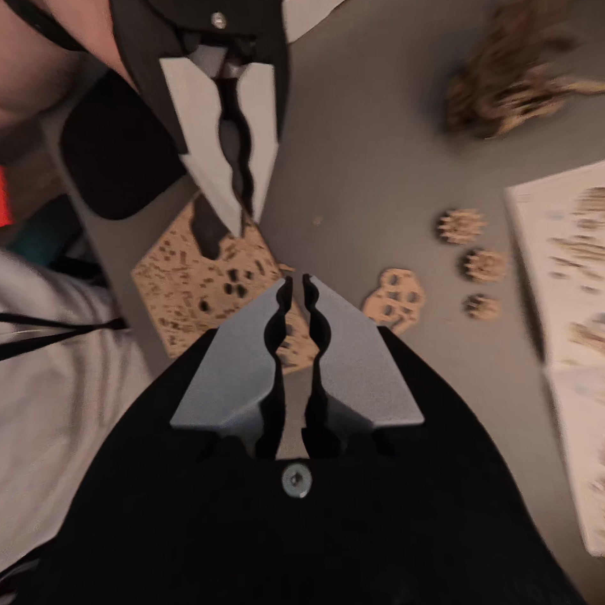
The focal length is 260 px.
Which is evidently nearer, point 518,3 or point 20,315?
point 518,3

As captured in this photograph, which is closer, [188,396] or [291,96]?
[188,396]

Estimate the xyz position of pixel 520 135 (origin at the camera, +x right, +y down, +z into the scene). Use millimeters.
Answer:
(169, -131, 200)

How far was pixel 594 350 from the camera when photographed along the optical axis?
19.5cm

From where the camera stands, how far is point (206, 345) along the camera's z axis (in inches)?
3.49

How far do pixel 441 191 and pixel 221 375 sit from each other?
22.9cm

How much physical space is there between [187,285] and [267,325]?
172 mm

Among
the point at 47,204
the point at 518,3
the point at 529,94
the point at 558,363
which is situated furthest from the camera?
the point at 47,204

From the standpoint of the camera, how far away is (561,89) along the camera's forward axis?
173 millimetres

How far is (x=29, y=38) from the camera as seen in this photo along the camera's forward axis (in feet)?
0.662

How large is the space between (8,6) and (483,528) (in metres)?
0.362

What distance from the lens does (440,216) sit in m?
0.218

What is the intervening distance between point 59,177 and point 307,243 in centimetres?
156.4

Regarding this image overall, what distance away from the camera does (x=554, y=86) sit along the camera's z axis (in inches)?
6.73

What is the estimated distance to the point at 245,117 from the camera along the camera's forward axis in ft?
0.512

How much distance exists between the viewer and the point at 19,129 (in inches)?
48.16

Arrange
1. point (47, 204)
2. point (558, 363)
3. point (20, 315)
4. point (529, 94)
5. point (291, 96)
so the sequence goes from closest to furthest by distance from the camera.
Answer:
1. point (529, 94)
2. point (558, 363)
3. point (291, 96)
4. point (20, 315)
5. point (47, 204)

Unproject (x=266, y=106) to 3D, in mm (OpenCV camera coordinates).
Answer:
(-23, -123, 160)

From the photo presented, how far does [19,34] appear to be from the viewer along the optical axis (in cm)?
19.9

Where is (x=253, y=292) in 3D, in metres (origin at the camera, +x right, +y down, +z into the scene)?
(-0.041, -0.009, 0.210)

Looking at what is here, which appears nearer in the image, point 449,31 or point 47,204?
point 449,31

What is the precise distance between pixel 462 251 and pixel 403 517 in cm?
22.3

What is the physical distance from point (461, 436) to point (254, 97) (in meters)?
0.193
